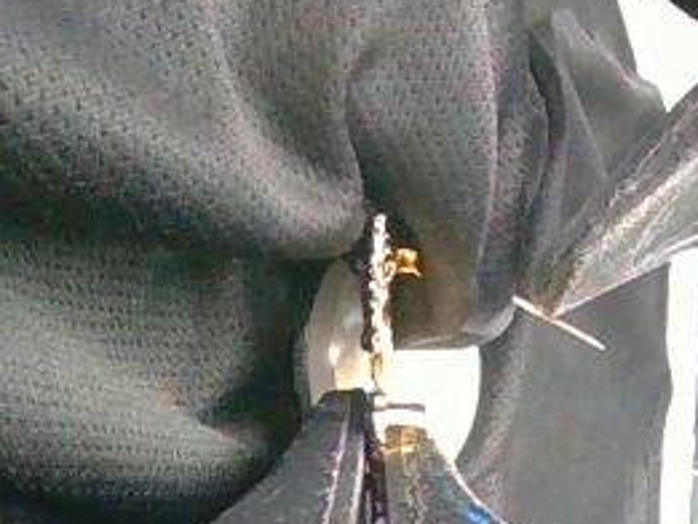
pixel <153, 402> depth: 11.0 centimeters.
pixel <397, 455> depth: 11.6 centimeters.
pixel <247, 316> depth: 12.4 centimeters.
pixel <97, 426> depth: 10.1 centimeters.
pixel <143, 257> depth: 10.8 centimeters.
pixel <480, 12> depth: 12.4 centimeters.
